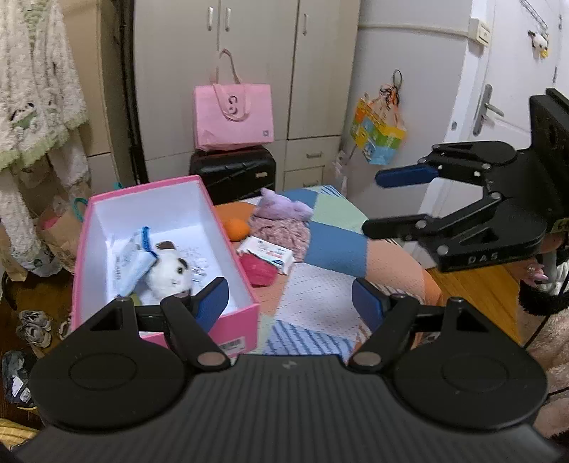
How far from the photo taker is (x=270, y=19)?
0.880 m

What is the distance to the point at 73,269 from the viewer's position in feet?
2.792

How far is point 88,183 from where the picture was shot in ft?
3.329

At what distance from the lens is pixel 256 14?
846 millimetres

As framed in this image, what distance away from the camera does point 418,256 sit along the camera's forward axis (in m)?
1.209

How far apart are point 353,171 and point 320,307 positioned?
1.146 meters

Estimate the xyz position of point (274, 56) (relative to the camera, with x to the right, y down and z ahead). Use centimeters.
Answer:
(-5.5, -70.9, 100.0)

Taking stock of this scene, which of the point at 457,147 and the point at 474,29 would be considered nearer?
the point at 457,147

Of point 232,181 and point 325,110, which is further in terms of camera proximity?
point 325,110

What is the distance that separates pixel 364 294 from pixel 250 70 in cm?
111.9

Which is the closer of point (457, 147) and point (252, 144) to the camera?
point (457, 147)

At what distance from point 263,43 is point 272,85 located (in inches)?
8.03

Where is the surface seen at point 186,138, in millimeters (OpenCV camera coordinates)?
(-434, -351, 1055)

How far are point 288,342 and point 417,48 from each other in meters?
1.097

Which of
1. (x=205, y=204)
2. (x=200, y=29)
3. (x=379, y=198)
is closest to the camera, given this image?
(x=205, y=204)

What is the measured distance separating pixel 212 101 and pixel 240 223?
0.699 m

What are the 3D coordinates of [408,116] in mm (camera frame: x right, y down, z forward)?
(495, -422, 951)

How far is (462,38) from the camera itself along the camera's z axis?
0.597m

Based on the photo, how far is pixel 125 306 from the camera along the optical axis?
0.264 feet

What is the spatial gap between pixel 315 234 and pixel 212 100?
73.8 centimetres

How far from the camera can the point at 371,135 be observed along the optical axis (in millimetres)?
1040

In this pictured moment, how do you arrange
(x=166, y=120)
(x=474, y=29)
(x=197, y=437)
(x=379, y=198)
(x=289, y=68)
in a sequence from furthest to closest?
(x=379, y=198) → (x=289, y=68) → (x=166, y=120) → (x=474, y=29) → (x=197, y=437)

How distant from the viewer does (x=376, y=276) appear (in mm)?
434
